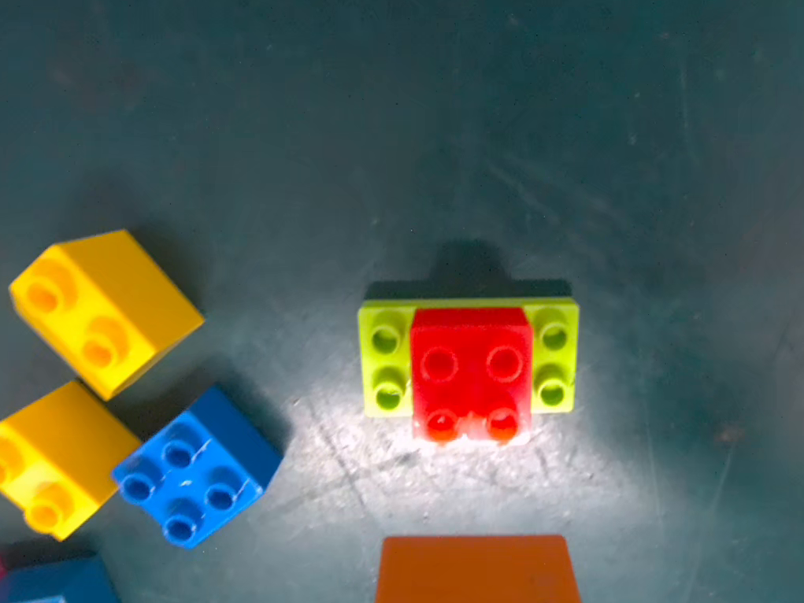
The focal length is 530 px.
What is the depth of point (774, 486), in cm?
18.0
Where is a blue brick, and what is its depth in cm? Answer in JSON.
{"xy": [200, 471], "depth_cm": 15.1}
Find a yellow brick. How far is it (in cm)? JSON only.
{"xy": [95, 294], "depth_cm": 12.8}
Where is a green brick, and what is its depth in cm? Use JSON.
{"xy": [552, 314], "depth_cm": 14.7}
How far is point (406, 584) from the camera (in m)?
0.08
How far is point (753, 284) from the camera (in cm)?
15.8
